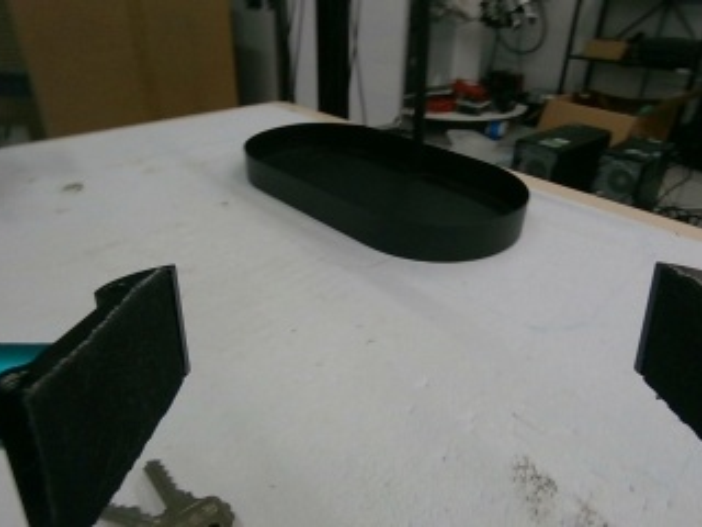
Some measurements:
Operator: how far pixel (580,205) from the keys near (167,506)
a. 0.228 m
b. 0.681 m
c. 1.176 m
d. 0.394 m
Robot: d.
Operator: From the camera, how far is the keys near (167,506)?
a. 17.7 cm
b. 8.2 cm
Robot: a.
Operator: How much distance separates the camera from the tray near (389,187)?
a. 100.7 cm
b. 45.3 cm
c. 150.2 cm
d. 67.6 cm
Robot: b.
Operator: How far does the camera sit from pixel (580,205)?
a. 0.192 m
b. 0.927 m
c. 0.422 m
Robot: c.
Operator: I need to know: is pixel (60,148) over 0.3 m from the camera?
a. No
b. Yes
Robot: b.
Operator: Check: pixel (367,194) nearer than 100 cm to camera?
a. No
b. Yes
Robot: b.
